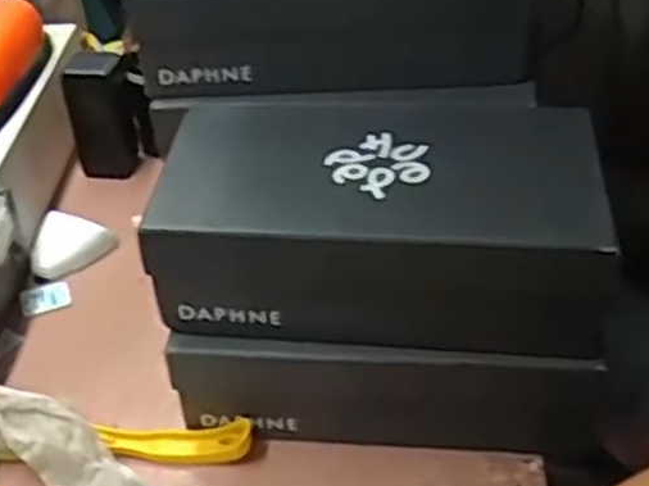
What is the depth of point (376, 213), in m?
0.618
